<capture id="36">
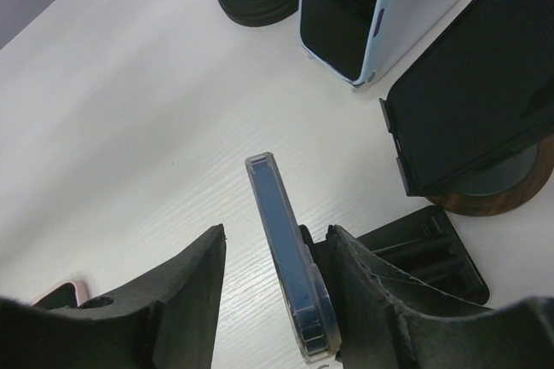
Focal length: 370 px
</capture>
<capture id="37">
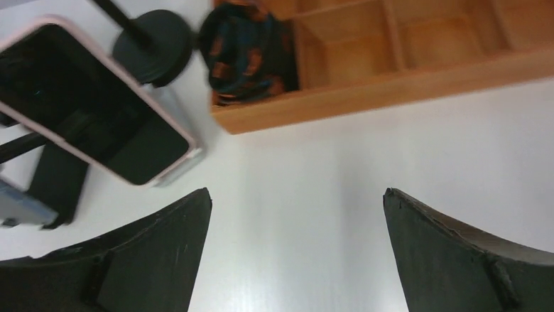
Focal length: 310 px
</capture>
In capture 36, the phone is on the left.
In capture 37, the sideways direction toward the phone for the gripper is left.
